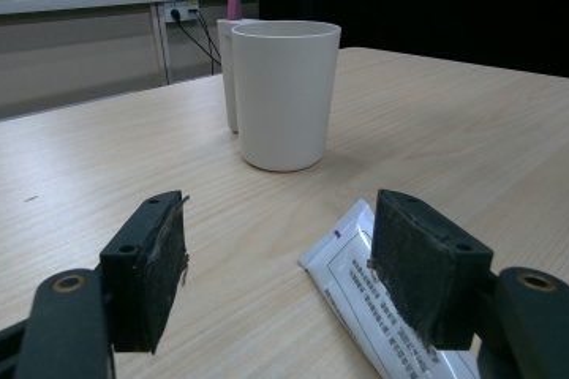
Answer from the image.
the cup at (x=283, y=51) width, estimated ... 6.6 centimeters
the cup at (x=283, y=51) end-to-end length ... 11.5 centimeters
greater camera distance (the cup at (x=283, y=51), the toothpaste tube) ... the cup
